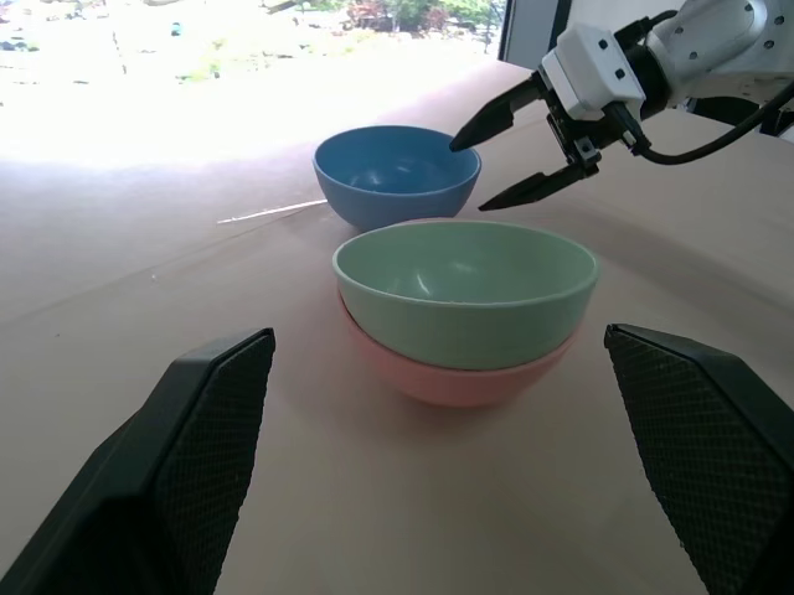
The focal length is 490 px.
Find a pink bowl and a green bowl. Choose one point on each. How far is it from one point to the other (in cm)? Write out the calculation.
Pink bowl: at (444, 387), depth: about 21.5 cm
Green bowl: at (509, 309), depth: about 18.6 cm
Offset in the image plane: about 4.1 cm
Depth offset = 21.5 - 18.6 = 2.9 cm
Straight-line distance = sqrt(offset in the image plane^2 + depth offset^2) = sqrt(4.1^2 + 2.9^2) = 5.0 cm
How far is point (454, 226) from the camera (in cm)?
29.7
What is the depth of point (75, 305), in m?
0.317
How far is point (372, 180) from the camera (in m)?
0.427
